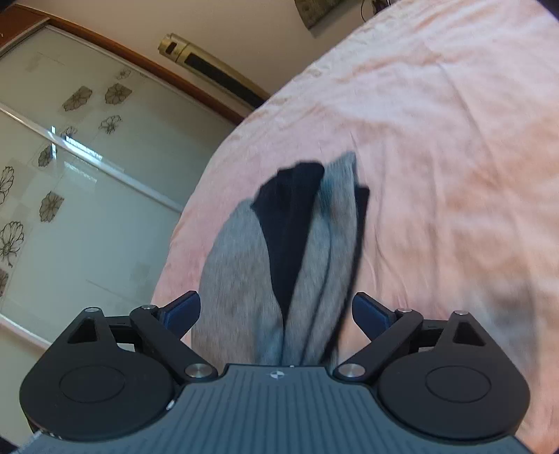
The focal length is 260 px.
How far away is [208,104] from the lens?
1445mm

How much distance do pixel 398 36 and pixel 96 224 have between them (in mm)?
1081

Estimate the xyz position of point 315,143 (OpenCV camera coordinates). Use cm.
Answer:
(5.3, -12.2, 33.2)

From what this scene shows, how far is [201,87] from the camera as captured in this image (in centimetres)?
137.4

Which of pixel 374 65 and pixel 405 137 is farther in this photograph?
pixel 374 65

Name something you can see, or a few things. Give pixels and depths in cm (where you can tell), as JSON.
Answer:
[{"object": "bed", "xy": [436, 139], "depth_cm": 16.6}, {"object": "folded grey-and-navy garment", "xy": [244, 265]}]

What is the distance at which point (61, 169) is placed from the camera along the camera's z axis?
2.561ft

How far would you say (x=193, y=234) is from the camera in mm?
606

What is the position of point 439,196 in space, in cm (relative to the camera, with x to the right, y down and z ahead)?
(11.0, -2.5, 14.9)

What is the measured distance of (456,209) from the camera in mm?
135

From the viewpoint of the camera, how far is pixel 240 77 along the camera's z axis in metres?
1.12

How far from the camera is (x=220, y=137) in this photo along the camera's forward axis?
4.833ft

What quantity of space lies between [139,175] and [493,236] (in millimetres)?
1231

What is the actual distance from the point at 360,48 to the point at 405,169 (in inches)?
13.02

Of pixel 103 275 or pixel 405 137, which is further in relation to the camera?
pixel 103 275

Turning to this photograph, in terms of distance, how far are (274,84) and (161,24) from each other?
0.77 meters

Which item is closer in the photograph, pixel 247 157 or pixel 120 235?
pixel 247 157

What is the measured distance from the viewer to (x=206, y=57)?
101.6 cm
